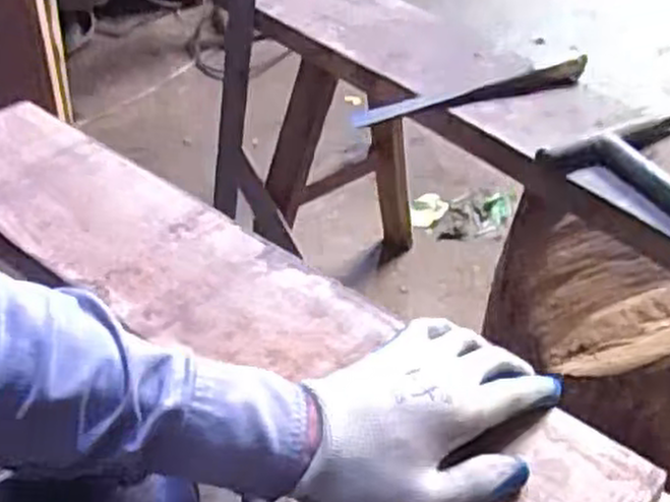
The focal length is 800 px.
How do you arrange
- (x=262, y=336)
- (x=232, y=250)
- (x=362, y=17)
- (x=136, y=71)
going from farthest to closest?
(x=136, y=71)
(x=362, y=17)
(x=232, y=250)
(x=262, y=336)

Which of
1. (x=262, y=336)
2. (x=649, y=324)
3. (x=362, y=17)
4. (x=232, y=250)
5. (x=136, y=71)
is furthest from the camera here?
(x=136, y=71)

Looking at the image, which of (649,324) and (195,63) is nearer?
(649,324)

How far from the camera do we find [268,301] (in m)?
0.552

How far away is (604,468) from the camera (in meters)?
0.448

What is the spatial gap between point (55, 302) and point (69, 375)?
4.3 centimetres

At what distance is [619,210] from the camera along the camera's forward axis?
67.1 cm

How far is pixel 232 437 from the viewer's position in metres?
0.399

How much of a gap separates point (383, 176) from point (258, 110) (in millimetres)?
609

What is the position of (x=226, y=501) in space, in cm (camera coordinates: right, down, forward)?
(-13.5, 31.1, 100.8)

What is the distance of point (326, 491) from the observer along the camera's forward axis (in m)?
0.419

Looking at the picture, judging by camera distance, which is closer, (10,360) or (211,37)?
(10,360)

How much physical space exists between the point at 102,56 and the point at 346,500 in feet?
5.045

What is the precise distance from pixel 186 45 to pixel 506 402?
1519mm

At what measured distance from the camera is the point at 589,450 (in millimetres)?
458

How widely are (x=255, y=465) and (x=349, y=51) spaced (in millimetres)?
576

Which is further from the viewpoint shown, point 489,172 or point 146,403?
point 489,172

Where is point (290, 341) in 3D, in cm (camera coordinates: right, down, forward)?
(-2.9, 5.9, 52.5)

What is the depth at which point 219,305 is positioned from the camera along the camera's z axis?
55.0 centimetres

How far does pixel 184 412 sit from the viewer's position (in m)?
0.391

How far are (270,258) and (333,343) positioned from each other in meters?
0.097

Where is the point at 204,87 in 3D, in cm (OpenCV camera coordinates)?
(-27.1, -34.2, 169.7)

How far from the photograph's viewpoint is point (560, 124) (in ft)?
2.500
